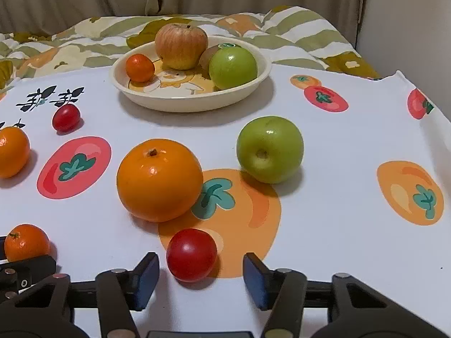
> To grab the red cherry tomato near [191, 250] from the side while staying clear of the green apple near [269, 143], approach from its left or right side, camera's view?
left
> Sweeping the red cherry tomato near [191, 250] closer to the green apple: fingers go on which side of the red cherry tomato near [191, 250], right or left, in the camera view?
left
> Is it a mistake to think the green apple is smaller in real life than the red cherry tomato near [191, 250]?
yes
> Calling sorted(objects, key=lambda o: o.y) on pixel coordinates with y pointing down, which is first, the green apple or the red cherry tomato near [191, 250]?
the green apple
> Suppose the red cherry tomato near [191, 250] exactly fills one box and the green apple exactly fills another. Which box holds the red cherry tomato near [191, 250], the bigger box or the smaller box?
the smaller box
